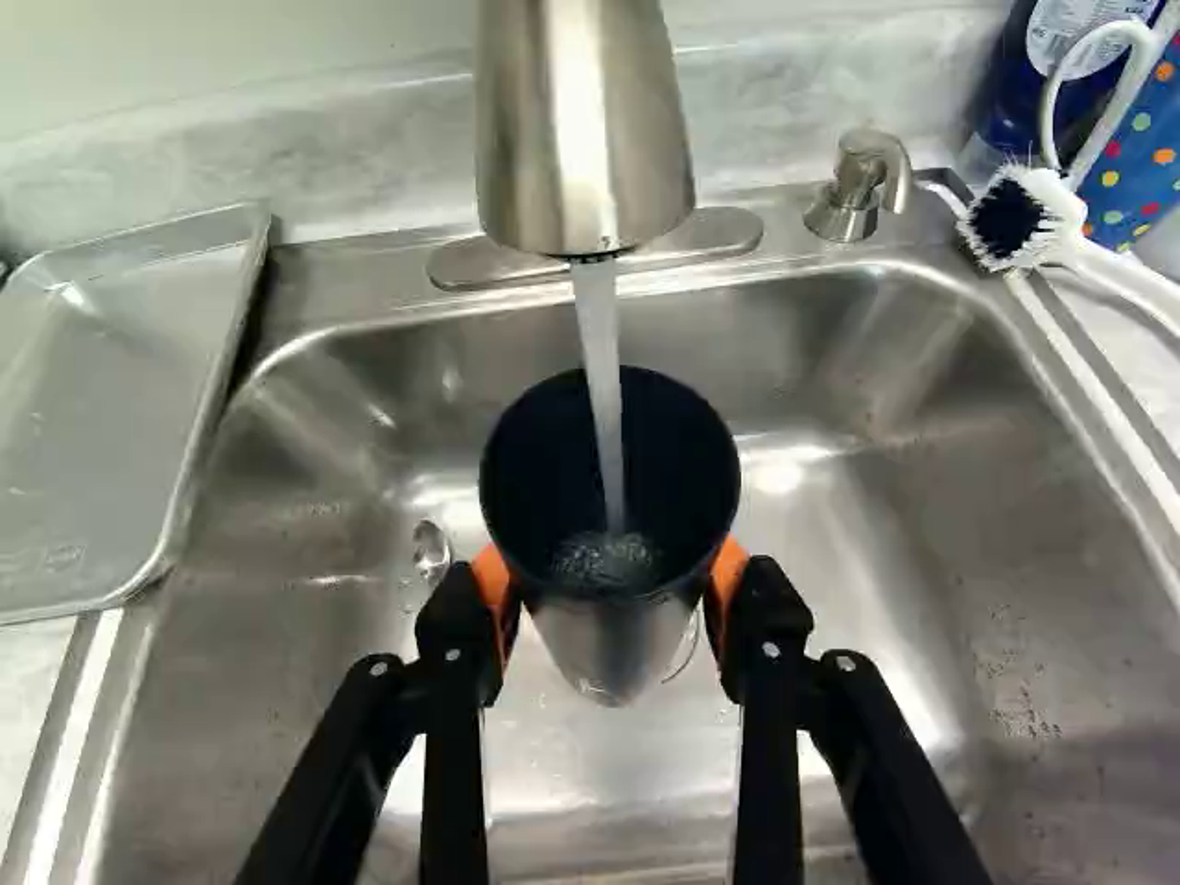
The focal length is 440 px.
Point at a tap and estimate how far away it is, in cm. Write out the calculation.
Pixel: (583, 165)
Endpoints: (478, 129), (684, 129)
Size in pixels = 684 − 478 = 206 px
Physical size ≈ 4.6 cm
Depth = focal length × physical size ÷ size in pixels = 440 × 4.6 ÷ 206 = 9.8 cm
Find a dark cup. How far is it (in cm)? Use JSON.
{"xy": [550, 419], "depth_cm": 16.0}
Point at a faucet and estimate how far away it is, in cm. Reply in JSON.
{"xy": [874, 161], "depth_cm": 28.9}
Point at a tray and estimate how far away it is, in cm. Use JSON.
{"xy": [120, 327], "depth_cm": 32.7}
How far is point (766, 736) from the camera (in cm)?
10.0
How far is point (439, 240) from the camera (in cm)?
36.3
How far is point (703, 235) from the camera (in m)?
0.338
